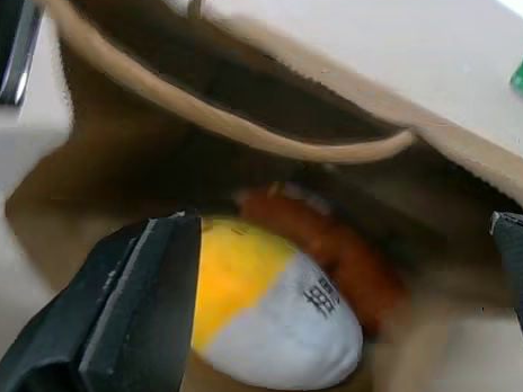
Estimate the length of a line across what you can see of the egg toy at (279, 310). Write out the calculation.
Physical size ~ 6.2 cm
Edges: (272, 389), (286, 241)
Apparent size = sqrt((286 - 272)**2 + (389 - 241)**2) = 149 px
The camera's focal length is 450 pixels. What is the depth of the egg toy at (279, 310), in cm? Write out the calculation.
Depth = focal length * physical size / apparent size = 450 * 6.2 / 149 = 18.7 cm
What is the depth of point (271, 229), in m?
0.213
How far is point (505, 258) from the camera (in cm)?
9.8
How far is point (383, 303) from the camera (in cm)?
20.7
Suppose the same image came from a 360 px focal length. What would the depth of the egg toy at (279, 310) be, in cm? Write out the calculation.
Depth = focal length * physical size / apparent size = 360 * 6.2 / 149 = 15.0 cm
